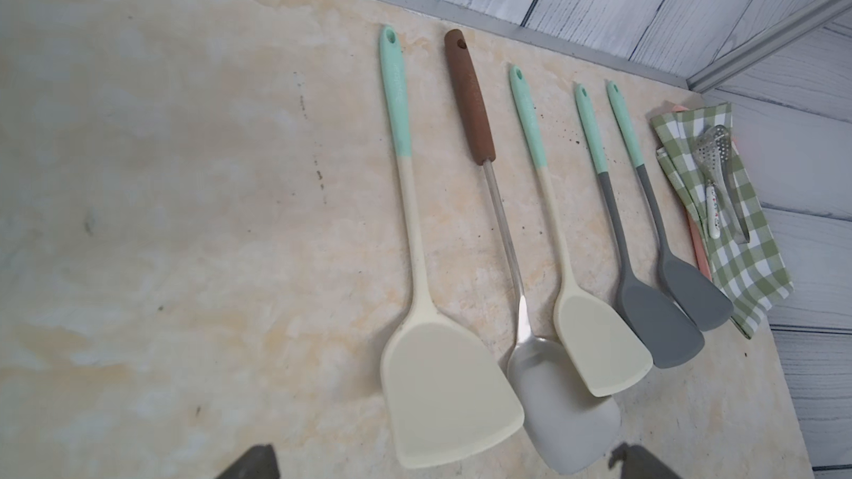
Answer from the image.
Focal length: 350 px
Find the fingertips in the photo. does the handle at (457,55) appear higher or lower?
Higher.
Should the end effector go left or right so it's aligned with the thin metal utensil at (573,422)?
right
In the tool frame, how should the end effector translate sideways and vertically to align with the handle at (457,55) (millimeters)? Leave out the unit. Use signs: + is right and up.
[20, 95]
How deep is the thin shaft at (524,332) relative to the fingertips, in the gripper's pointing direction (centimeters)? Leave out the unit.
18.7
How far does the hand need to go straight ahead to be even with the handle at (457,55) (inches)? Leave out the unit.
12.0
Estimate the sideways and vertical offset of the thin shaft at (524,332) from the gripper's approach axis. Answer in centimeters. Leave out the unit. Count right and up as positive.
[7.8, -10.9]
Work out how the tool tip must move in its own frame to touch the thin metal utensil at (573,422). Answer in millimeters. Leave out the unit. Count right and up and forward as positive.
[108, -149, 132]
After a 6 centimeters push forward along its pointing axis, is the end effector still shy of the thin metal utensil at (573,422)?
Yes.
